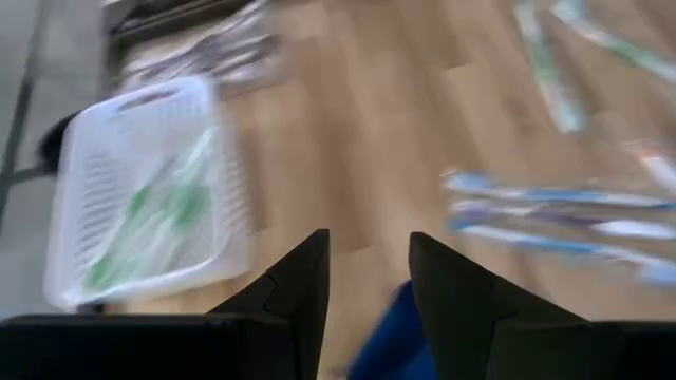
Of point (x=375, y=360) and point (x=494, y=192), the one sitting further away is point (x=494, y=192).
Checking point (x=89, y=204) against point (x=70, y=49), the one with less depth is point (x=89, y=204).
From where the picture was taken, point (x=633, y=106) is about 0.33 meters away.
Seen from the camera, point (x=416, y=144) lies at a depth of 0.36 meters.
